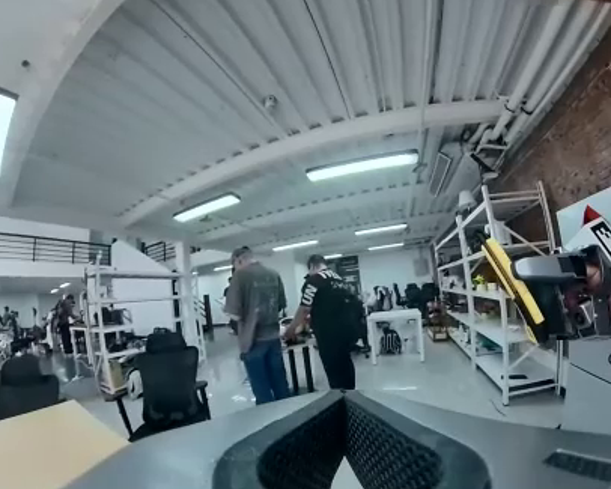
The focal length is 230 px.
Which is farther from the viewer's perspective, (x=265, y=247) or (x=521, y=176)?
(x=265, y=247)

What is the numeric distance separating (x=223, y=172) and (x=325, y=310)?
6.939 feet

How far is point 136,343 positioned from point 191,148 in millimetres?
3270

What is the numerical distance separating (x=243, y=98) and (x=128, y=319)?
847.6 centimetres

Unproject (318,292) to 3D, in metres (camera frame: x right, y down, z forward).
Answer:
(0.113, 0.441, 2.057)

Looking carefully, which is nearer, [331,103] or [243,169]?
[331,103]

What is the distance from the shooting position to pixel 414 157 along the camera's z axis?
2.214m

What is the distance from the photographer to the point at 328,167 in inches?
97.94

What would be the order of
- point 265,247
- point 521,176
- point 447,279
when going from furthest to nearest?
point 265,247 > point 447,279 > point 521,176

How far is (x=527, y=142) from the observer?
1.649 m

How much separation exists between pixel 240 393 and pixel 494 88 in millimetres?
4662

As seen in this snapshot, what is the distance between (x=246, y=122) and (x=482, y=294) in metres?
3.109

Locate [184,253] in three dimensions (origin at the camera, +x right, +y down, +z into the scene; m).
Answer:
(-2.770, 0.152, 5.019)

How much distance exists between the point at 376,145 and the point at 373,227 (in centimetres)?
259.5

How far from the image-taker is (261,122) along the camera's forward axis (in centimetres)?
226.1

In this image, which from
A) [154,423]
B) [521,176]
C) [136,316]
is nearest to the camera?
[154,423]

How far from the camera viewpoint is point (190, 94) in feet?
5.745

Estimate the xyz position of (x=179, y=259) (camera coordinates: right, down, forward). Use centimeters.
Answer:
(-287.9, 28.3, 499.3)

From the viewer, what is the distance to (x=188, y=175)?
3011 millimetres

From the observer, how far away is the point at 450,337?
3.692 metres

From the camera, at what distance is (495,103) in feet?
5.486

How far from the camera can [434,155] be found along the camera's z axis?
287.1 centimetres

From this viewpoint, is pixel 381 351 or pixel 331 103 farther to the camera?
pixel 381 351
